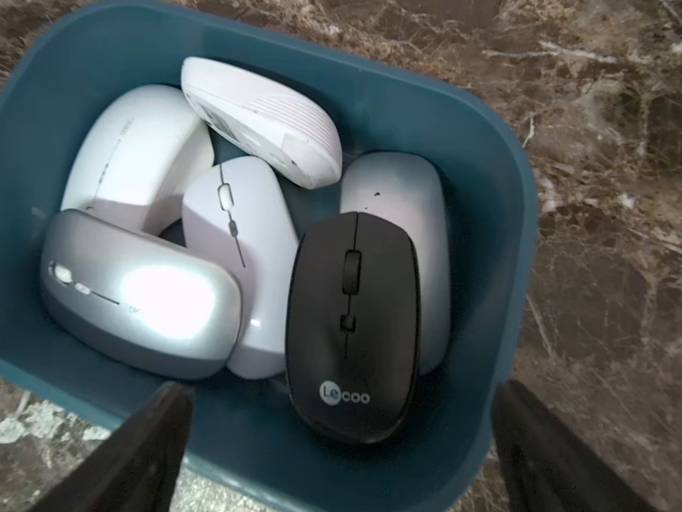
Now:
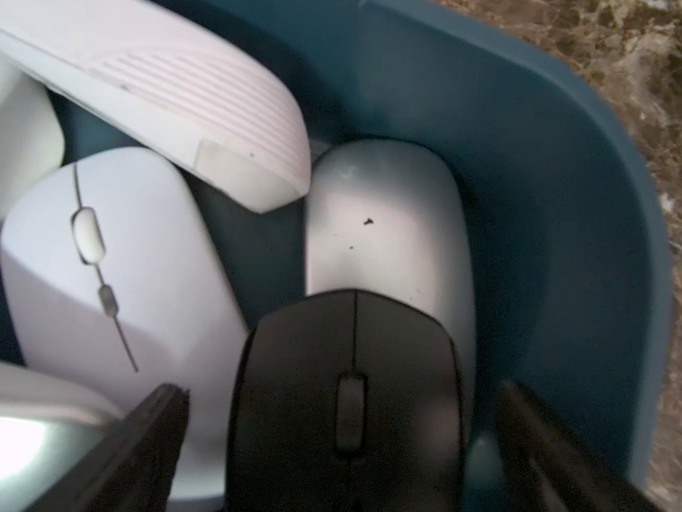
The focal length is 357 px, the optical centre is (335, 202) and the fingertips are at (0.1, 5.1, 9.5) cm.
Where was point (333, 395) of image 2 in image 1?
[343, 261]
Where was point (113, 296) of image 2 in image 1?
[235, 226]
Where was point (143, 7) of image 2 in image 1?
[264, 80]
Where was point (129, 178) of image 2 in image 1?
[247, 170]
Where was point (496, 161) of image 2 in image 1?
[459, 160]
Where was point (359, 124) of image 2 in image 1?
[377, 143]
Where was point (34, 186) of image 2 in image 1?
[199, 177]
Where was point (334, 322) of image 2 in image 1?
[345, 226]
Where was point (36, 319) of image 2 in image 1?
[197, 238]
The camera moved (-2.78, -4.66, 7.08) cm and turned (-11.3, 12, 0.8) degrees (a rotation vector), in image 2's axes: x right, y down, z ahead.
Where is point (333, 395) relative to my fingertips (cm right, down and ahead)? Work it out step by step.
Same point in image 1: (343, 261)
Lens distortion: small
Corrected for the turn = (343, 261) rotated by (11.3, -12, -0.8) degrees = (268, 191)
Shift in y = 191 - 395 = -204 px
Pixels from centre = 191 - 202 = -11 px
Depth = (focal length * move down - pixels from centre * move ahead) / shift = (357 * (-4.66) - (-11) * 7.08) / (-204) = (-1663.62 - (-77.88)) / (-204) = -1585.74 / (-204) = 7.8 cm
Right of the camera ≈ -0.1 cm
Down from the camera ≈ 3.9 cm
Offset = (right, down, depth) - fingertips = (-0.1, 3.9, 7.8) - (0.1, 5.1, 9.5) = (-0.2, -1.2, -1.7) cm
Would the fingertips close on that exact spot? no
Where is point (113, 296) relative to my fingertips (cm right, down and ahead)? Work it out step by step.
Same point in image 1: (235, 226)
Lens distortion: small
Corrected for the turn = (235, 226) rotated by (11.3, -12, -0.8) degrees = (147, 156)
Shift in y = 156 - 296 = -140 px
Pixels from centre = 156 - 202 = -46 px
Depth = (focal length * move down - pixels from centre * move ahead) / shift = (357 * (-4.66) - (-46) * 7.08) / (-140) = (-1663.62 - (-325.68)) / (-140) = -1337.94 / (-140) = 9.6 cm
Right of the camera ≈ -6.0 cm
Down from the camera ≈ 2.3 cm
Offset = (right, down, depth) - fingertips = (-6.0, 2.3, 9.6) - (0.1, 5.1, 9.5) = (-6.1, -2.8, 0.1) cm
Would the fingertips close on that exact spot? no
